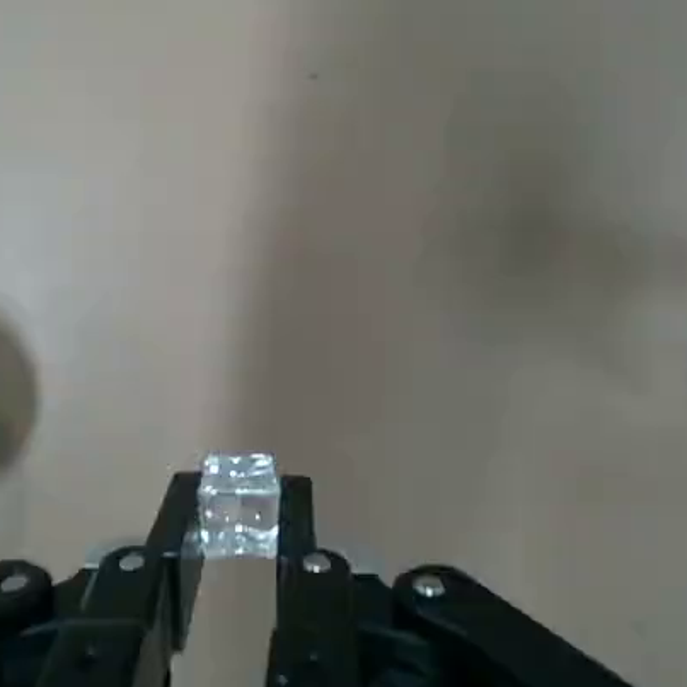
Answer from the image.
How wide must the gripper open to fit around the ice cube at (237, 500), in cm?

Around 1.6 cm

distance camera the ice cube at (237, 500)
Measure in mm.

Around 131 mm

